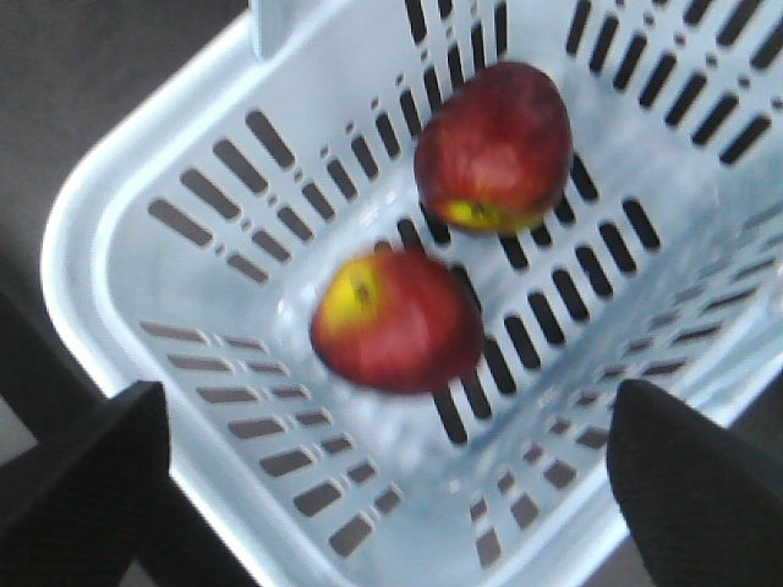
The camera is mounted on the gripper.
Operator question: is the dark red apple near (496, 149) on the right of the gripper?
Yep
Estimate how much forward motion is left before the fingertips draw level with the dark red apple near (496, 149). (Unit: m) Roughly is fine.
Approximately 0.17 m.
